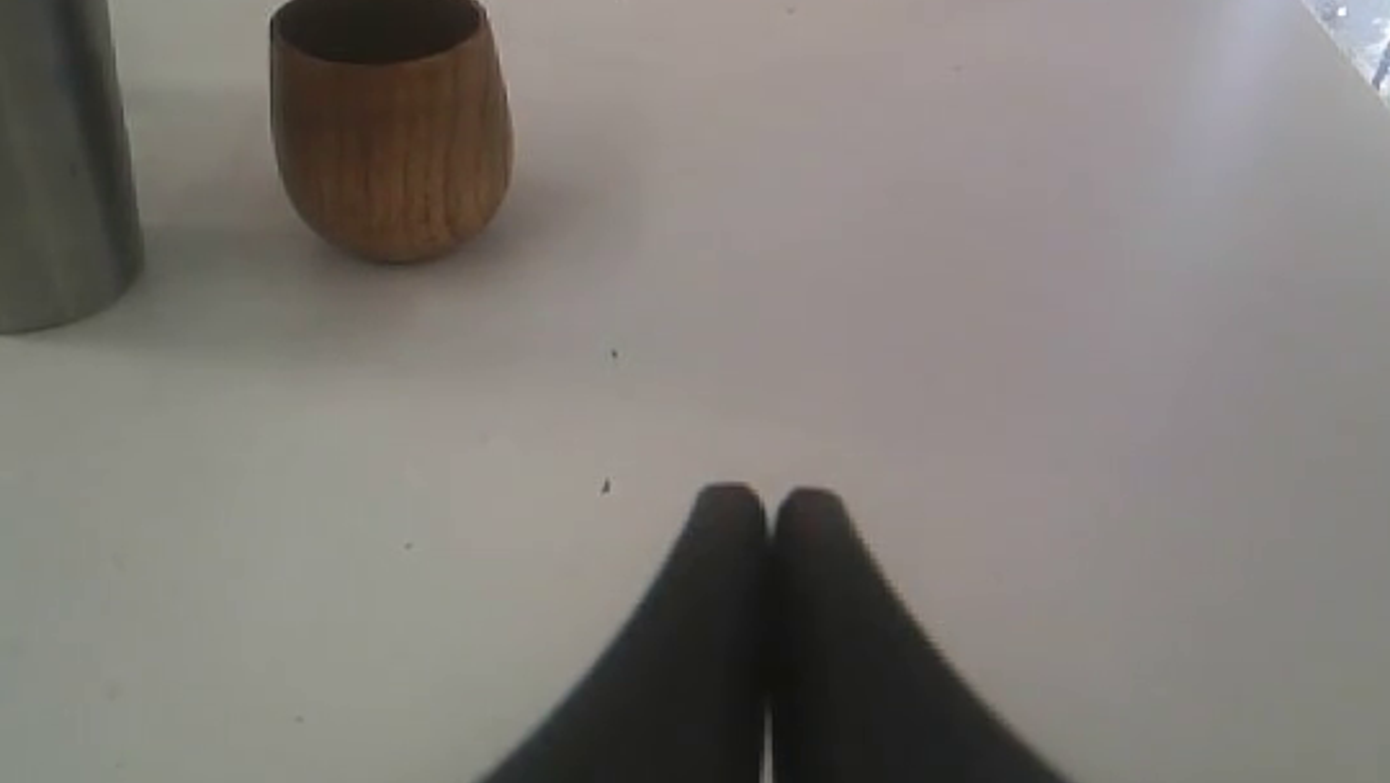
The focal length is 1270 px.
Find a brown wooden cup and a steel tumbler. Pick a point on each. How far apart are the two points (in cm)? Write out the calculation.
Brown wooden cup: at (387, 119), depth ≈ 41.7 cm
Steel tumbler: at (27, 88), depth ≈ 36.2 cm
Difference in the image plane ≈ 8.5 cm
Depth difference = 41.7 - 36.2 = 5.5 cm
Total distance = √(difference in the image plane² + depth difference²) = √(8.5² + 5.5²) = 10.1 cm
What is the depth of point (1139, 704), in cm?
32.1
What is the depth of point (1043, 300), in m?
0.462
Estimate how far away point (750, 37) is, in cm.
63.1
